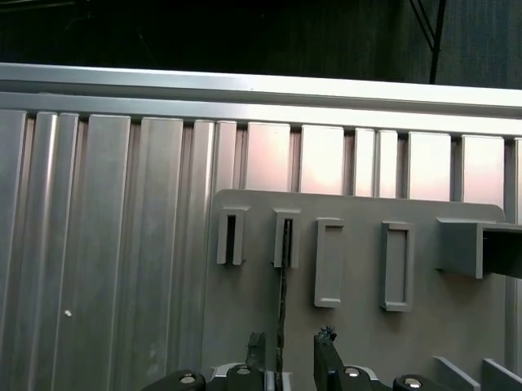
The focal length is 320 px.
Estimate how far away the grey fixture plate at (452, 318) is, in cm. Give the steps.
Real size ≈ 21.0 cm
Edges: (206, 286), (503, 303)
Size in pixels = √((503 − 206)² + (303 − 286)²) = 297 px
Distance = focal length × real size ÷ size in pixels = 320 × 21.0 ÷ 297 = 22.6 cm
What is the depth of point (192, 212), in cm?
23.4
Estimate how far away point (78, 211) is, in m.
0.23
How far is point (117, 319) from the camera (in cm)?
23.0
